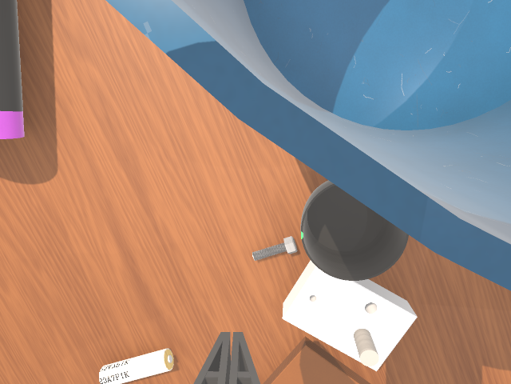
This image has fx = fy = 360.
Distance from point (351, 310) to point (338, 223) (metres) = 0.051
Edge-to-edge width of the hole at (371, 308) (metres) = 0.007
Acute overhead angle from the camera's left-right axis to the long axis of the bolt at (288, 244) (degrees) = 20
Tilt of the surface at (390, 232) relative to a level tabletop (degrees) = 82
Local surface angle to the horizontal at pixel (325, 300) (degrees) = 0
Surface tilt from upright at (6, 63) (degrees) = 0
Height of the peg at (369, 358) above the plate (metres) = 0.021
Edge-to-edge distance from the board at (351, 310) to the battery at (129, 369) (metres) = 0.086
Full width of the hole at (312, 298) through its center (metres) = 0.004
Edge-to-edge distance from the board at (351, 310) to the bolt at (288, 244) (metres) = 0.011
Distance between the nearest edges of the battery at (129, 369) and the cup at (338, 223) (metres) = 0.126
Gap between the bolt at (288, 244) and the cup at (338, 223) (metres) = 0.011
